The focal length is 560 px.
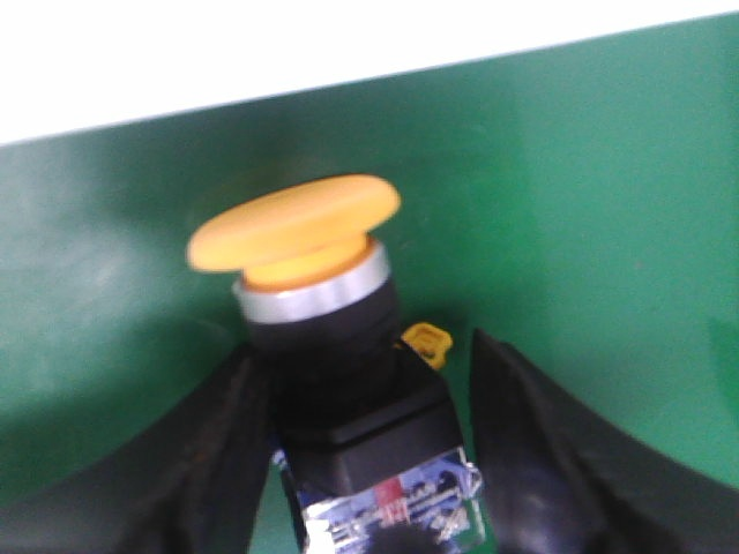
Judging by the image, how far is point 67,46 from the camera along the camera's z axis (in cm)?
12.1

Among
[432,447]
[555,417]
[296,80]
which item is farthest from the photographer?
[296,80]

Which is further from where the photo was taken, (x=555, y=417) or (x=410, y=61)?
(x=410, y=61)

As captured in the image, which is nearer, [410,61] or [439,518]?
[439,518]

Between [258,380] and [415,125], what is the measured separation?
66mm

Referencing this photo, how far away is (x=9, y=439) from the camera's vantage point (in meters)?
0.118

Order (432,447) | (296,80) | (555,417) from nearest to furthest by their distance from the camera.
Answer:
(555,417) < (432,447) < (296,80)

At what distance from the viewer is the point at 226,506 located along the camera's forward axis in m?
0.087

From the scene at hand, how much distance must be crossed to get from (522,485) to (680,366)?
90mm

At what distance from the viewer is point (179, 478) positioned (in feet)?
0.232

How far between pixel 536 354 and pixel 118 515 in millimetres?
110

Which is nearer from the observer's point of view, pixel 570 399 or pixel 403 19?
pixel 570 399

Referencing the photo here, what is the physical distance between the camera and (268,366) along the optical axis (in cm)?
11.0

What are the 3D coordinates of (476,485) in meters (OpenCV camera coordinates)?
(0.021, 0.047, 0.113)

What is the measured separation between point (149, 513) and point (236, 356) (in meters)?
0.045

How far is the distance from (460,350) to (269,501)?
5.7cm

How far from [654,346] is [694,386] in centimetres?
1.9

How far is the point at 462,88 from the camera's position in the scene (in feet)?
0.433

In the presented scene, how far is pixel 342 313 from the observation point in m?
0.103

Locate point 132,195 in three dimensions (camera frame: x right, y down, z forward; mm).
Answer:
(-49, -12, 118)

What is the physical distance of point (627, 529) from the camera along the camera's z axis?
2.55 inches

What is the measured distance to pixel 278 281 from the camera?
0.342 ft

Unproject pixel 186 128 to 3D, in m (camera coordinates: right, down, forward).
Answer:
(-0.039, -0.026, 0.119)
